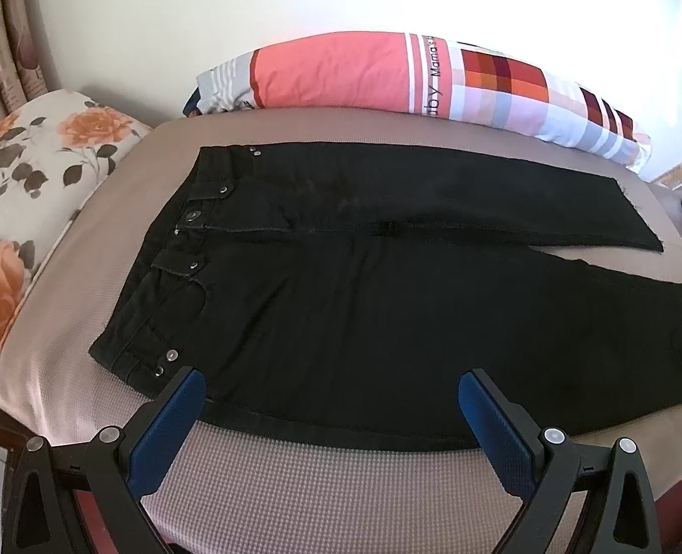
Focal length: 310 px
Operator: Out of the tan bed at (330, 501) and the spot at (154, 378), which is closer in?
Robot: When the tan bed at (330, 501) and the spot at (154, 378) are compared by distance to the camera, the closer is the tan bed at (330, 501).
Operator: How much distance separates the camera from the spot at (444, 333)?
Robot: The distance between the camera and the spot at (444, 333) comes out to 9.4 in.
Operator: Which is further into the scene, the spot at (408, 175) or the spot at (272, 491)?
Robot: Of the pair the spot at (408, 175) and the spot at (272, 491), the one farther out is the spot at (408, 175).
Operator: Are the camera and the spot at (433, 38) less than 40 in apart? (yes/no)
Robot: Yes
